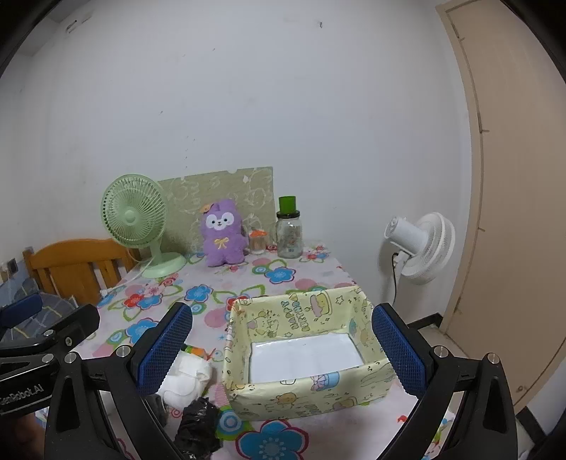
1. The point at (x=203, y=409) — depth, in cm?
19.7 centimeters
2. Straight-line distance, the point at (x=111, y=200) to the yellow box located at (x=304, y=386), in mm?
622 millimeters
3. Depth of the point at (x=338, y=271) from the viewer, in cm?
57.6 centimeters
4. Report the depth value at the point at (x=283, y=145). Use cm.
69.9 centimeters
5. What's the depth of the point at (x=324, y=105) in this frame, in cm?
66.2 centimeters
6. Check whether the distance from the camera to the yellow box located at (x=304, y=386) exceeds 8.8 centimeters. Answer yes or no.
Yes
